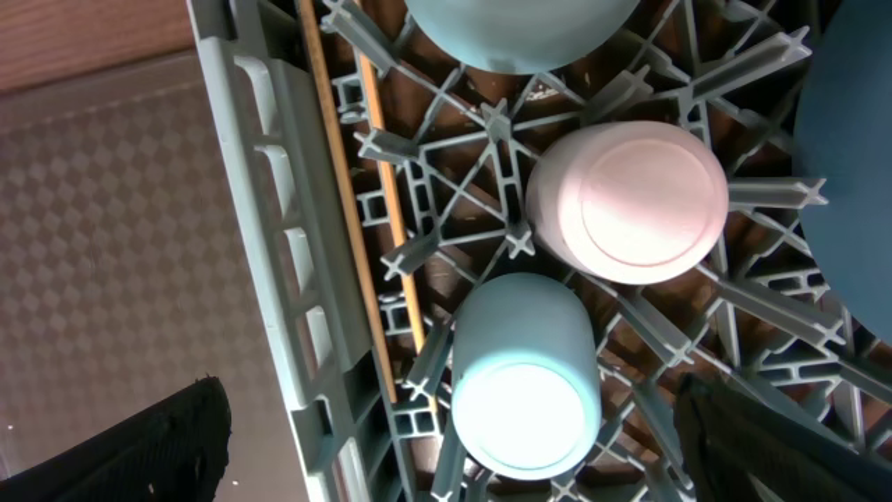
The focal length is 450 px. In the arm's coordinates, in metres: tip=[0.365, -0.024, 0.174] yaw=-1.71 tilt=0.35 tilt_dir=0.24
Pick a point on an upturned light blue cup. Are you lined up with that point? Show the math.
Upturned light blue cup: pixel (523, 391)
Going straight down, the gripper lands at: (479, 290)
Error right in the image ≈ 0.021 m
Error up in the image ≈ -0.025 m
Image right, in the arm's axes = (cos(yaw), sin(yaw)) = (cos(-1.71), sin(-1.71)) = (-0.139, -0.990)
Image up, in the arm's axes = (-sin(yaw), cos(yaw)) = (0.990, -0.139)
Move = error right · image right + error up · image up = 0.021 · (-0.139, -0.990) + (-0.025) · (0.990, -0.139) = (-0.028, -0.017) m
Target = tip + move = (0.365, -0.024) + (-0.028, -0.017) = (0.337, -0.041) m
Distance to move = √((-0.028)² + (-0.017)²) = 0.033 m
Lined up (within 0.02 m)? 0.033 ≥ 0.02, so no
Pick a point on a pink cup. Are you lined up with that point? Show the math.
Pink cup: pixel (627, 195)
Going straight down, the gripper lands at: (479, 290)
Error right in the image ≈ 0.054 m
Error up in the image ≈ 0.047 m
Image right, in the arm's axes = (cos(yaw), sin(yaw)) = (cos(-1.71), sin(-1.71)) = (-0.139, -0.990)
Image up, in the arm's axes = (-sin(yaw), cos(yaw)) = (0.990, -0.139)
Move = error right · image right + error up · image up = 0.054 · (-0.139, -0.990) + 0.047 · (0.990, -0.139) = (0.039, -0.060) m
Target = tip + move = (0.365, -0.024) + (0.039, -0.060) = (0.404, -0.084) m
Distance to move = √(0.039² + (-0.060)²) = 0.072 m
Lined up (within 0.02 m)? 0.072 ≥ 0.02, so no
